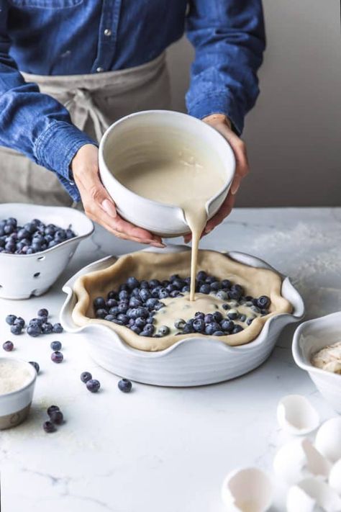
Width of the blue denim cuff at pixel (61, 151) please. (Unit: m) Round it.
0.1 metres

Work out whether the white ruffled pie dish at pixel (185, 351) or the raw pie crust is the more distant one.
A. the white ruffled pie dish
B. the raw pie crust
B.

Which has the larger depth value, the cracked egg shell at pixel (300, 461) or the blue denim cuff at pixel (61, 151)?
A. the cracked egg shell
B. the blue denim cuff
B.

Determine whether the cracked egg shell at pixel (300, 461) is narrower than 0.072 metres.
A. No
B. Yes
B.

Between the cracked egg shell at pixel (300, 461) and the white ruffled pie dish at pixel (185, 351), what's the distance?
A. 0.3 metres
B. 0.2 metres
B.

